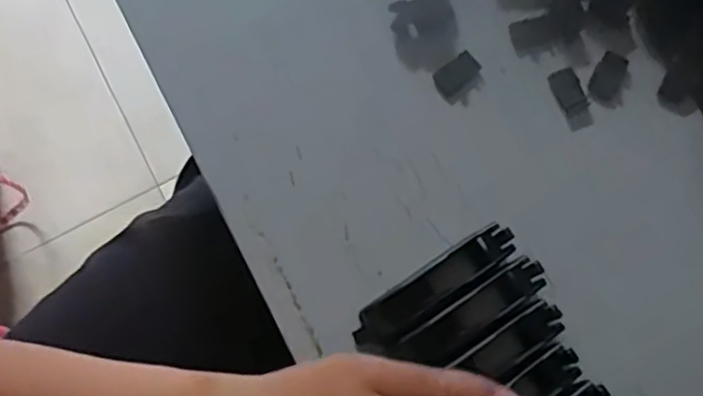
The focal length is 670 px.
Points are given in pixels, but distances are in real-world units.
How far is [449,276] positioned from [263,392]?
0.086m

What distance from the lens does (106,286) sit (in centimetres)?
44.9

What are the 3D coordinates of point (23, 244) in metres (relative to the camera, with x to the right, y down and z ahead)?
(-0.425, 0.060, 0.867)

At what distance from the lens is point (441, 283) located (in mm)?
270

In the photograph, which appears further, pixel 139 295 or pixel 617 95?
pixel 139 295

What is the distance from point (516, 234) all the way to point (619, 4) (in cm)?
12.0

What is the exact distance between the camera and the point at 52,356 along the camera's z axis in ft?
0.939

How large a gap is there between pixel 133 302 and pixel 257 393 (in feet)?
0.762

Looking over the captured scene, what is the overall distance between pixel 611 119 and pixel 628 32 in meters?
0.042

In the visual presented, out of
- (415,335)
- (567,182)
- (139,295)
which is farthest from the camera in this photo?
(139,295)

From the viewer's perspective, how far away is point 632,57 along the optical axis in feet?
1.004

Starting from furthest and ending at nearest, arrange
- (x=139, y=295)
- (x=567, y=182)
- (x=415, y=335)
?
(x=139, y=295)
(x=567, y=182)
(x=415, y=335)

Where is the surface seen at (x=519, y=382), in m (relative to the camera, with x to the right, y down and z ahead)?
(0.066, 0.072, 0.263)

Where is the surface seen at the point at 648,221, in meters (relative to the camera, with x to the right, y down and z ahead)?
(0.132, 0.010, 0.298)

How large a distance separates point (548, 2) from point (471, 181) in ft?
0.311

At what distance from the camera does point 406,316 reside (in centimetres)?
27.0

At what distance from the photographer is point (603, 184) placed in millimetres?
299

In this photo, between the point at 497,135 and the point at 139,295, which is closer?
the point at 497,135

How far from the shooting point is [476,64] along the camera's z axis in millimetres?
307

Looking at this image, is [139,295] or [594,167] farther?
[139,295]

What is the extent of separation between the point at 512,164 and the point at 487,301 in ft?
0.207

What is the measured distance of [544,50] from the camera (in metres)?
0.309

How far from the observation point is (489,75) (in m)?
0.306
